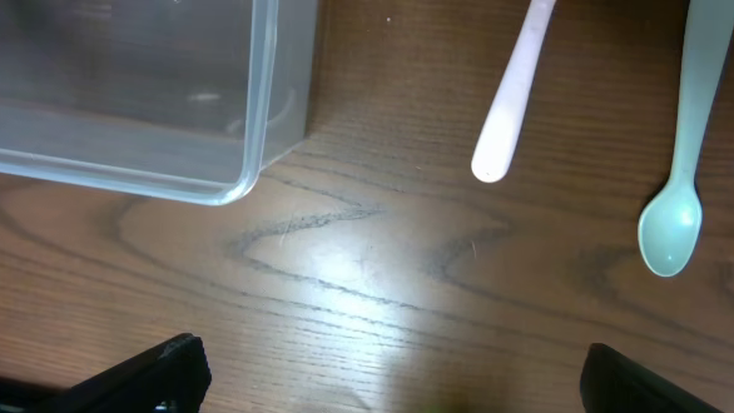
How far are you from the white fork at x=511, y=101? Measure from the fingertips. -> My estimate: 18.3 cm.
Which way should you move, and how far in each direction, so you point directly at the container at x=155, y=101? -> The move is 14.8 cm left and 3.5 cm up.
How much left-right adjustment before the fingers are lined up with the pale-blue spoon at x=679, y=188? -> Something like 16.3 cm right.
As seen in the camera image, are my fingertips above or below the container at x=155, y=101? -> In the camera image, the fingertips are below the container at x=155, y=101.
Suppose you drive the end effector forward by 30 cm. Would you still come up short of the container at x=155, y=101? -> nope
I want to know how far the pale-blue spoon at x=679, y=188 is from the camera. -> 22.7 cm, roughly.
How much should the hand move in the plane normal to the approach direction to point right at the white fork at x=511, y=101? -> The sideways and vertical offset from the gripper's axis to the white fork at x=511, y=101 is 6.8 cm right and 3.9 cm up.
